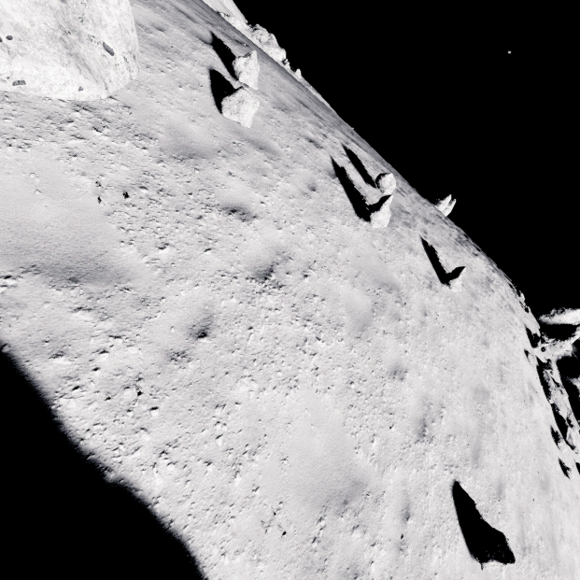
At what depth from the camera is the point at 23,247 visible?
108 inches

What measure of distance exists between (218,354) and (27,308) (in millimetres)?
1818

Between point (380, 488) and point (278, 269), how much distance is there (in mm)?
3573

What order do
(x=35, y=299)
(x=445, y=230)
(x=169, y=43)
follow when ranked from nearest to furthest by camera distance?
(x=35, y=299), (x=169, y=43), (x=445, y=230)

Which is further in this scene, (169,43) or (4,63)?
(169,43)

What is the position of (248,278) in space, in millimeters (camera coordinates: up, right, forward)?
(164, -593, 4302)

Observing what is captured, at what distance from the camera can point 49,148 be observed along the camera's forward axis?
10.8 feet

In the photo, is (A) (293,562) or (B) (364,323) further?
(B) (364,323)

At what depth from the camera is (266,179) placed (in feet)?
18.3

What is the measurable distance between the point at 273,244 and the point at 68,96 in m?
3.21

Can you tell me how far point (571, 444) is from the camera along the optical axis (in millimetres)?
12880

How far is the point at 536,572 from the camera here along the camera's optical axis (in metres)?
6.54

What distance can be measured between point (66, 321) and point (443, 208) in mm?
34324

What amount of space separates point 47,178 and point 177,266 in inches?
61.9

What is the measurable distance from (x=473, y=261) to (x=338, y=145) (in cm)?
933

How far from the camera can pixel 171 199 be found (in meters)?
4.02

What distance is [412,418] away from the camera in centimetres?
547

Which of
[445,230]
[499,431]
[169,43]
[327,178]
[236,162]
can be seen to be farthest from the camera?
[445,230]

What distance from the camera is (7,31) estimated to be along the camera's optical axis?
3076mm

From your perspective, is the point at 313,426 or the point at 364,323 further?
the point at 364,323

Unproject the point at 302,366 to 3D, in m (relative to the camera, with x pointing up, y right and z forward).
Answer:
(-1.09, 0.17, 4.26)

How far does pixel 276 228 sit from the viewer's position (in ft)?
17.0

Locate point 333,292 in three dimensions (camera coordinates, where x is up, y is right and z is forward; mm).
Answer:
(-49, 799, 5455)
